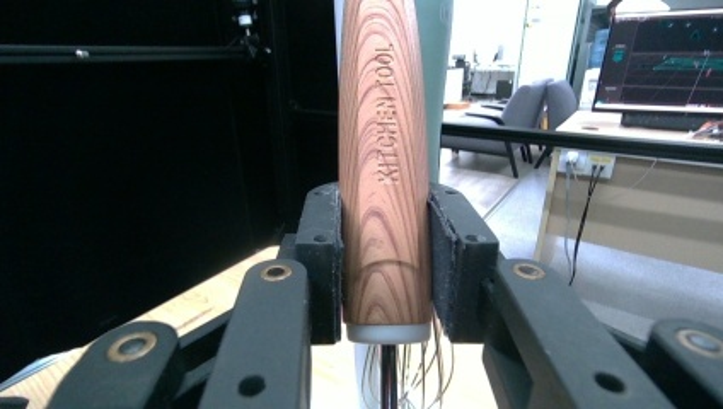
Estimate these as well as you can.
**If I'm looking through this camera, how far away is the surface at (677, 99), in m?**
1.40 m.

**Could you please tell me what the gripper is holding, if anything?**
The gripper is holding a kitchen utensil by its wood-patterned handle.

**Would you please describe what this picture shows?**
A black robotic gripper holds a utensil with a wood-grain handle above a light wooden surface, with a dark panel on the left and an office area with chairs, a desk and a monitor in the background.

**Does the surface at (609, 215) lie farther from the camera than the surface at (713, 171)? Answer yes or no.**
Yes.

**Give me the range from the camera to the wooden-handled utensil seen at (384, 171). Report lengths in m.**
It's about 0.09 m away.

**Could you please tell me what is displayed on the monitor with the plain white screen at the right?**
The monitor's screen is actually mostly dark rather than plain white, and it shows some teal graphics.

